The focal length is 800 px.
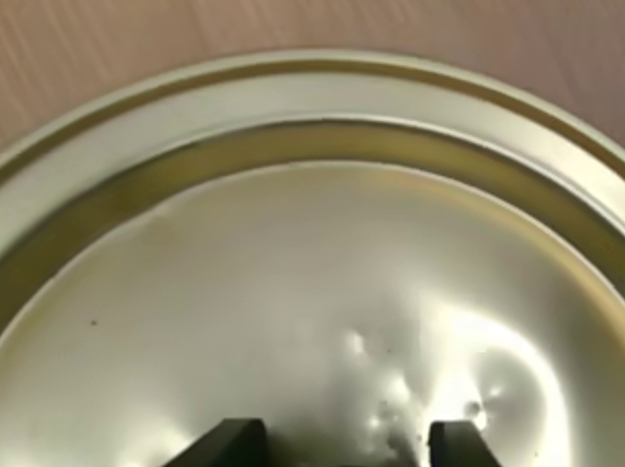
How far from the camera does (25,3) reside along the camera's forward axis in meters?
0.213

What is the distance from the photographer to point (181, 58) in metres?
0.212

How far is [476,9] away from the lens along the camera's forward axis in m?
0.216

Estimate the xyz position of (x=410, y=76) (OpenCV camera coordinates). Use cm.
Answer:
(1.7, -2.6, 13.3)

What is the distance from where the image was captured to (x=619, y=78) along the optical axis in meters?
0.214

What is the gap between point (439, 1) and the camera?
8.49 inches

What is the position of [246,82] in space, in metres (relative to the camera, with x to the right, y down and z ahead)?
(-0.010, -0.025, 0.134)

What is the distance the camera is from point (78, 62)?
21.1 cm

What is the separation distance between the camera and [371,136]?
0.450 ft

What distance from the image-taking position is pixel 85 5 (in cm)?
21.3

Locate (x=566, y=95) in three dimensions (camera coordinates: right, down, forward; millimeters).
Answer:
(70, -38, 212)

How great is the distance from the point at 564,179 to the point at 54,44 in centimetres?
13.8

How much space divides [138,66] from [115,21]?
1.3cm

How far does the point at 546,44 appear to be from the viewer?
215 mm
